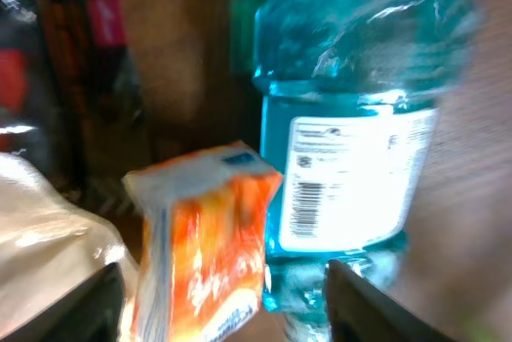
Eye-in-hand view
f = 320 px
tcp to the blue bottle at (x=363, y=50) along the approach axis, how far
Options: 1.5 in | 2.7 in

1.5 in

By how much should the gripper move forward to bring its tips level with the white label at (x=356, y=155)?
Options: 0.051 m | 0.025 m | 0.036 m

0.036 m

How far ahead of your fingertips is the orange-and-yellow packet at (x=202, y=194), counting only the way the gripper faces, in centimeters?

1.1 cm.

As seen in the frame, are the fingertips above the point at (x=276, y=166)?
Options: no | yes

no

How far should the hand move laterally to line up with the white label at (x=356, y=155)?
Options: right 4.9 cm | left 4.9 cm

right 4.9 cm

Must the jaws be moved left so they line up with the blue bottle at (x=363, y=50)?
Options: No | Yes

No

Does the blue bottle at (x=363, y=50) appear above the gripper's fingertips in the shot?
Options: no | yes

yes

